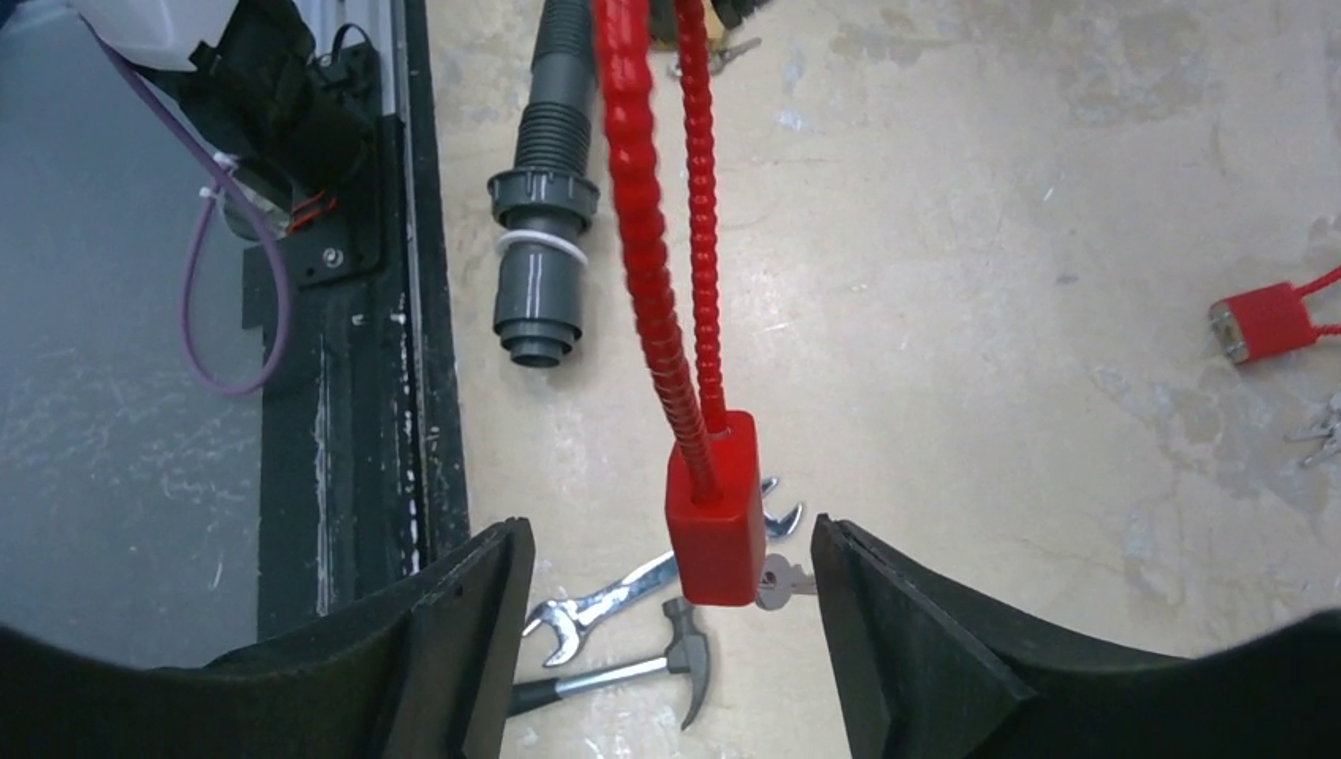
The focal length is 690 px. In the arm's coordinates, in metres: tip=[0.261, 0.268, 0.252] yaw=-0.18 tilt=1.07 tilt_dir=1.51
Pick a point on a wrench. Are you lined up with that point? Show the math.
Wrench: pixel (570, 615)
Where the gripper would land if lowered vertically: (674, 510)
Gap right in the image ≈ -0.115 m
Gap up in the image ≈ -0.040 m
Image right, in the arm's axes = (cos(yaw), sin(yaw)) = (cos(-0.18), sin(-0.18)) = (0.984, -0.179)
Image up, in the arm's axes = (-sin(yaw), cos(yaw)) = (0.179, 0.984)
Move = gap right × image right + gap up × image up = -0.115 × (0.984, -0.179) + (-0.040) × (0.179, 0.984) = (-0.120, -0.019) m
Goal = tip + move = (0.261, 0.268) + (-0.120, -0.019) = (0.141, 0.249) m
Length of the move = √((-0.120)² + (-0.019)²) = 0.121 m
Lined up (within 0.02 m)? 0.121 ≥ 0.02, so no
